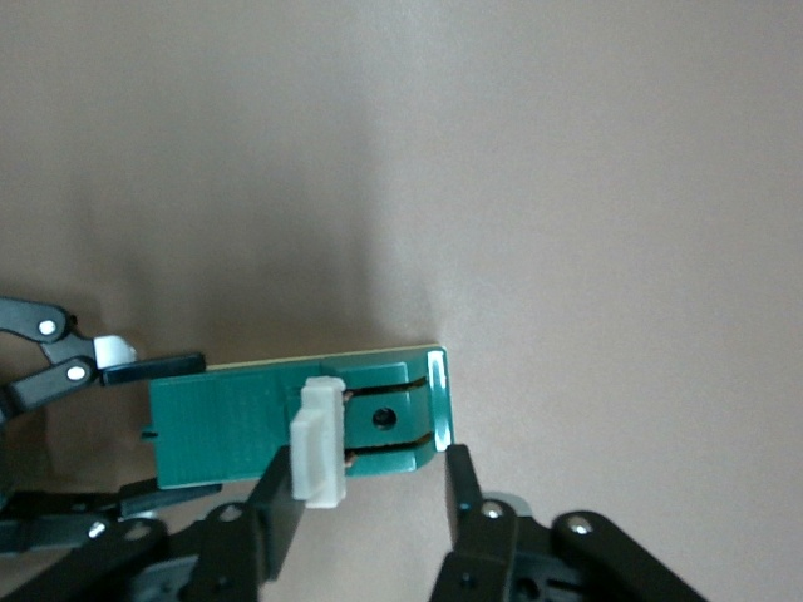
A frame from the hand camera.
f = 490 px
Q1. From end to end, how long is the white slider? Use centimetres. Spell it out.
A1. four centimetres

Q2. What distance is the white slider from the camera at? Use centimetres. Spell it out.
A2. fifteen centimetres

